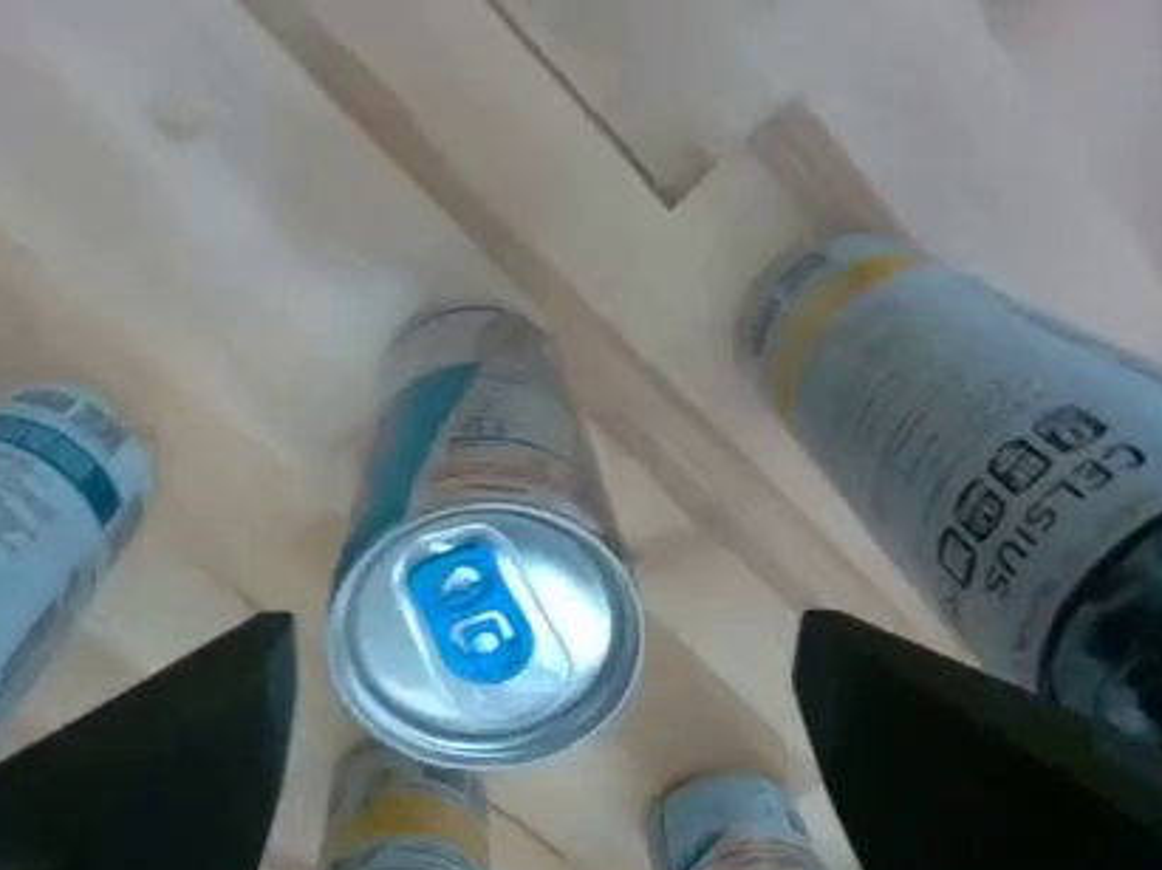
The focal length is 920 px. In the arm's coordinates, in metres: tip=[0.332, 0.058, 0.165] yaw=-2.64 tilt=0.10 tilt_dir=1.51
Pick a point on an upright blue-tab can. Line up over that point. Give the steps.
Upright blue-tab can: pixel (482, 648)
Where the gripper would land: (560, 494)
Error right in the image ≈ -0.013 m
Error up in the image ≈ -0.023 m
Image right, in the arm's axes = (cos(yaw), sin(yaw)) = (cos(-2.64), sin(-2.64)) = (-0.877, -0.481)
Image up, in the arm's axes = (-sin(yaw), cos(yaw)) = (0.481, -0.877)
Move = error right × image right + error up × image up = -0.013 × (-0.877, -0.481) + (-0.023) × (0.481, -0.877) = (0.000, 0.026) m
Goal = tip + move = (0.332, 0.058) + (0.000, 0.026) = (0.332, 0.084) m
Distance to move = √(0.000² + 0.026²) = 0.026 m
Already lined up (within 0.02 m)? 0.026 ≥ 0.02, so no
